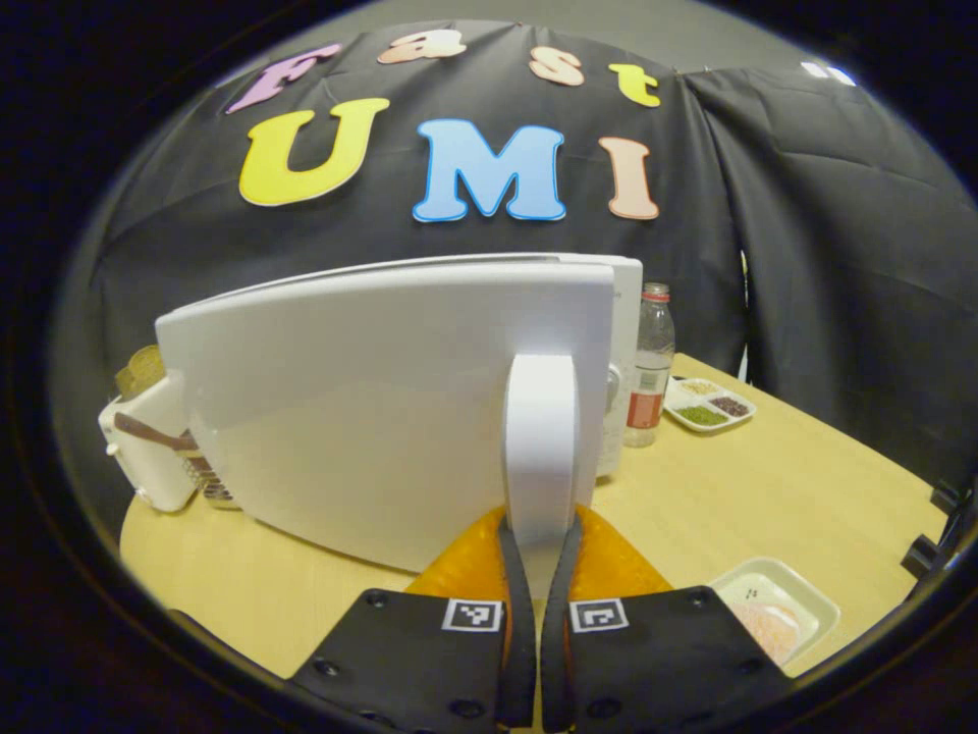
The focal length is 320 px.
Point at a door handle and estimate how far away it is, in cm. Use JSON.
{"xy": [541, 449], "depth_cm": 8.9}
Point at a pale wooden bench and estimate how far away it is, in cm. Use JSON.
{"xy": [782, 489], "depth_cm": 29.6}
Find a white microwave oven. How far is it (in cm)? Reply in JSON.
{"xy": [375, 409], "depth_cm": 11.4}
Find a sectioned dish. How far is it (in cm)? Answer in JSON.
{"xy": [709, 404], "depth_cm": 48.3}
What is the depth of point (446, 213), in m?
0.620
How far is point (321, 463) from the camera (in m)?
0.127
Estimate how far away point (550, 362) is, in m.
0.105
